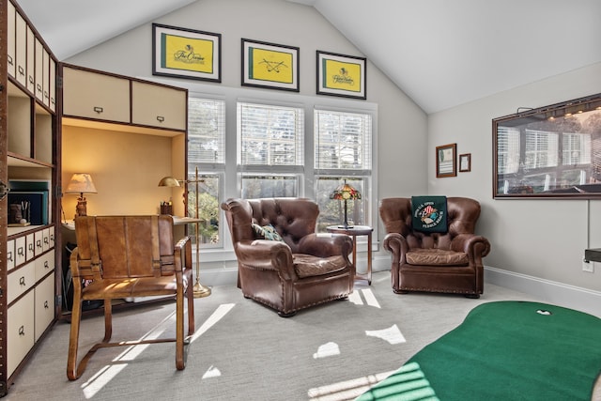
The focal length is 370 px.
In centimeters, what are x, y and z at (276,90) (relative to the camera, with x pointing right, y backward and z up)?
(-29, -450, 135)

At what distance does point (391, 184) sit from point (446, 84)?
1.46 m

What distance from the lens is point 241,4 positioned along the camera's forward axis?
4320 millimetres

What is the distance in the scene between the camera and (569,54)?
339 cm

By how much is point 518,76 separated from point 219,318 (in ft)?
12.8

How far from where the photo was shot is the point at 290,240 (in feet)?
13.0

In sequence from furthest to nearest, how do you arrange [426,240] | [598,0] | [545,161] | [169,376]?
1. [426,240]
2. [545,161]
3. [598,0]
4. [169,376]

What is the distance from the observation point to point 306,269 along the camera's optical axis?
3.19m

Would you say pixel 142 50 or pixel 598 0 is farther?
pixel 142 50

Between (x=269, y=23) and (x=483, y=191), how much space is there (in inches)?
130

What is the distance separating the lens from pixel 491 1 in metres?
3.38

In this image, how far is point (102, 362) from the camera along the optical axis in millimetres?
2254

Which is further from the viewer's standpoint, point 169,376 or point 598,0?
point 598,0

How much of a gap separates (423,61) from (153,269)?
3.99 m

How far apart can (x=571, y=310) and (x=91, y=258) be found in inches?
153

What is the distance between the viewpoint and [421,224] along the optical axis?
4.37m

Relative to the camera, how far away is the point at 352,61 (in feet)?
16.2

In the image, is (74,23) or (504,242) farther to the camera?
(504,242)

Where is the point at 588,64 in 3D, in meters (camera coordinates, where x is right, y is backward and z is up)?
(2.63, -3.34, 1.24)

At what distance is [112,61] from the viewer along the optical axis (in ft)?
12.4

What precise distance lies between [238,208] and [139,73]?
6.02ft

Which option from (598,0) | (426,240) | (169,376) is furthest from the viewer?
(426,240)

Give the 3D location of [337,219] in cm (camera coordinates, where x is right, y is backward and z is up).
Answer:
(50, -493, -25)
